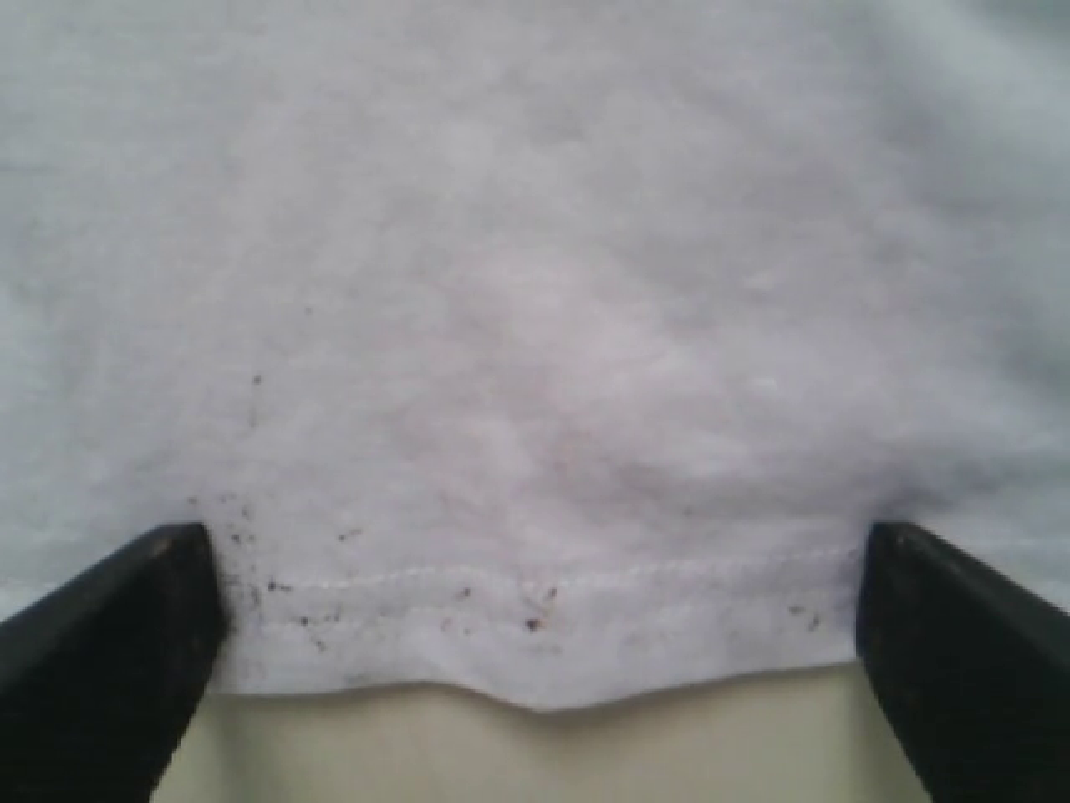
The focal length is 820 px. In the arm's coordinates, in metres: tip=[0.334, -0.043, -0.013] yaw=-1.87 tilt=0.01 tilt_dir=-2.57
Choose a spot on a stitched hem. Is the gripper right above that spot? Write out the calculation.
Stitched hem: at (535, 586)
Going straight down, the gripper lands at: (543, 572)
Error right in the picture ≈ -0.001 m
Error up in the picture ≈ -0.003 m
Picture right, in the arm's axes = (cos(yaw), sin(yaw)) = (cos(-1.87), sin(-1.87)) = (-0.295, -0.956)
Picture up, in the arm's axes = (-sin(yaw), cos(yaw)) = (0.956, -0.295)
Move = error right * picture right + error up * picture up = -0.001 * (-0.295, -0.956) + (-0.003) * (0.956, -0.295) = (-0.003, 0.002) m
New position = tip + move = (0.334, -0.043) + (-0.003, 0.002) = (0.331, -0.041) m
Length of the move = sqrt((-0.003)^2 + 0.002^2) = 0.004 m
Lined up (within 0.02 m)? 0.004 < 0.02, so yes
